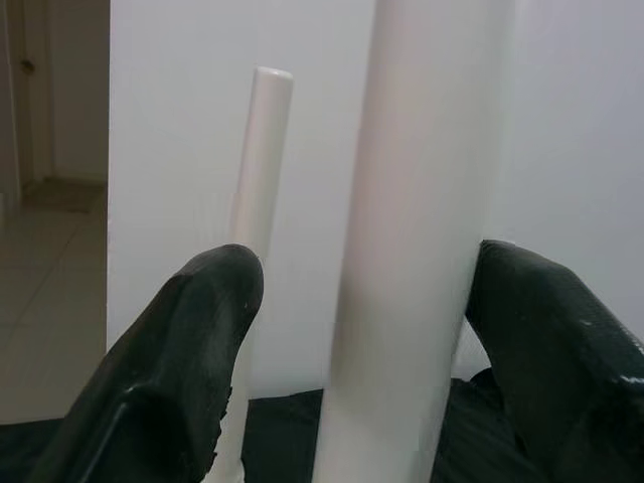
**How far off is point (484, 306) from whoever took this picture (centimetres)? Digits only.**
8.5

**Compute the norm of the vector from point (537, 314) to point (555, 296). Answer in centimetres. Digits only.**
0.4

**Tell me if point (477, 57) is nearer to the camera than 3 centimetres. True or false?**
False

